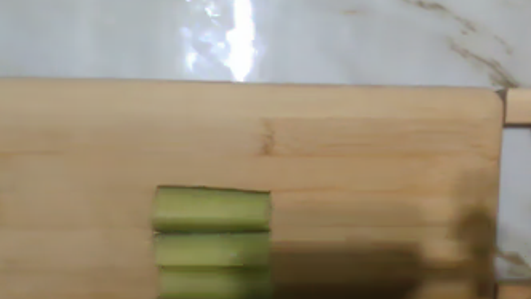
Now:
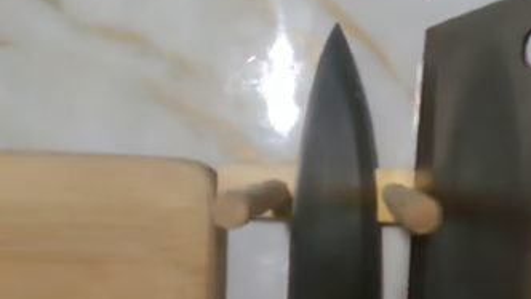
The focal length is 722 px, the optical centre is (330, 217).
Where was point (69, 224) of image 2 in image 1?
[415, 131]
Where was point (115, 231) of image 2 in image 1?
[445, 134]
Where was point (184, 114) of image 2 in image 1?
[470, 57]
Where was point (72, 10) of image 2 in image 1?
out of view
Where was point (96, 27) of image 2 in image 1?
[413, 0]
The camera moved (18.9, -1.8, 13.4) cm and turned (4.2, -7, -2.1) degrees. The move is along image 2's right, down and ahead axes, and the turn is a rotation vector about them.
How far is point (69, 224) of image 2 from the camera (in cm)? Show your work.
In image 1: (415, 131)
Lens distortion: small
With the camera's turn undone = (415, 131) rotated by (-4.2, 7, 2.1) degrees = (508, 188)
Disparity in x = 508 - 69 = 439 px
Pixels from centre = 508 - 330 = 178 px
Depth = (focal length · move right - pixels from centre · move ahead) / disparity = (722 · 18.9 - 178 · 13.4) / 439 = (13645.8 - 2385.2) / 439 = 11260.6 / 439 = 25.7 cm
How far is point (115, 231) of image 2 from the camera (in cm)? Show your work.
In image 1: (445, 134)
Lens distortion: small
With the camera's turn undone = (445, 134) rotated by (-4.2, 7, 2.1) degrees = (539, 192)
Disparity in x = 539 - 115 = 424 px
Pixels from centre = 539 - 330 = 209 px
Depth = (focal length · move right - pixels from centre · move ahead) / disparity = (722 · 18.9 - 209 · 13.4) / 424 = (13645.8 - 2800.6) / 424 = 10845.2 / 424 = 25.6 cm
